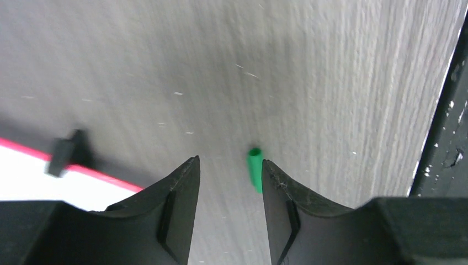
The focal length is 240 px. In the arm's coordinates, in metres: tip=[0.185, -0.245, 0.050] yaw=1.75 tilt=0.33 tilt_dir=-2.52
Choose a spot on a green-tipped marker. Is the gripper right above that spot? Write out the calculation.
Green-tipped marker: pixel (255, 157)
Going straight down, the gripper lands at: (238, 127)
Offset right in the picture ≈ 0.015 m
Offset up in the picture ≈ -0.023 m
Picture right, in the arm's axes = (cos(yaw), sin(yaw)) = (cos(1.75), sin(1.75)) = (-0.178, 0.984)
Picture up, in the arm's axes = (-sin(yaw), cos(yaw)) = (-0.984, -0.178)
Move = offset right × picture right + offset up × picture up = 0.015 × (-0.178, 0.984) + (-0.023) × (-0.984, -0.178) = (0.020, 0.019) m
Goal = tip + move = (0.185, -0.245) + (0.020, 0.019) = (0.205, -0.226) m
Length of the move = √(0.020² + 0.019²) = 0.028 m
Lined up (within 0.02 m)? 0.028 ≥ 0.02, so no
